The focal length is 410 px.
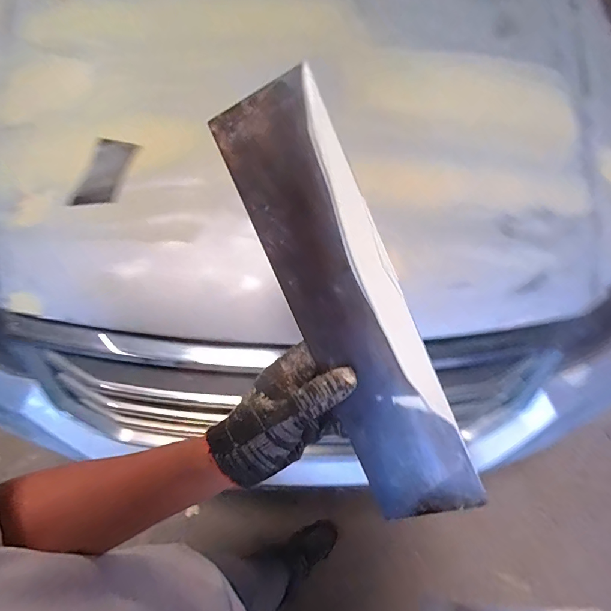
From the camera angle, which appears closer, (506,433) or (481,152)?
(481,152)

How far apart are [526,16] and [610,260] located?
0.494 meters

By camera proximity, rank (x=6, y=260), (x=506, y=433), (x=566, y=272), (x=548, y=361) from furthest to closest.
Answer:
1. (x=506, y=433)
2. (x=548, y=361)
3. (x=566, y=272)
4. (x=6, y=260)

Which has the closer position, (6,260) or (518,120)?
(6,260)

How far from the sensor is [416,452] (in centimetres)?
33.7

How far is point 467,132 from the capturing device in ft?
2.195

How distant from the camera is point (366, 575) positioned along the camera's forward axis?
4.620 ft

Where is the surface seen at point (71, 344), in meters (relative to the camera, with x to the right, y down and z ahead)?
(-0.346, 0.057, 0.600)

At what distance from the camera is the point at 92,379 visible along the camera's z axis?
63.9 centimetres

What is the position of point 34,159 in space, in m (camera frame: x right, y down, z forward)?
(-0.404, -0.218, 0.604)

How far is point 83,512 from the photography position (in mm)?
330

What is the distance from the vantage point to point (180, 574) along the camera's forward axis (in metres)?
0.454

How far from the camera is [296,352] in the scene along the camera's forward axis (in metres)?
0.340

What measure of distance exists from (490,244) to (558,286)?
0.123 m

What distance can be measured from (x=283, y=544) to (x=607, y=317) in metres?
1.050

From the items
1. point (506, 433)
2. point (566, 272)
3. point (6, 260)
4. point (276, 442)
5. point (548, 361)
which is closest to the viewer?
point (276, 442)

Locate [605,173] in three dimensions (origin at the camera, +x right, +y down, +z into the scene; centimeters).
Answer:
(48.3, -21.2, 65.2)

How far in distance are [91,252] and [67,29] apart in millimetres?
446

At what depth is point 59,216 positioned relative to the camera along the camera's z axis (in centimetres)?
58.8

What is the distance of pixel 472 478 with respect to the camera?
0.325 m

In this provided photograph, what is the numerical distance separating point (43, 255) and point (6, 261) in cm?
4.8

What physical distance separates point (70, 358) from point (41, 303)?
0.306 feet

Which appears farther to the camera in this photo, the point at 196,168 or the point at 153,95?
the point at 153,95
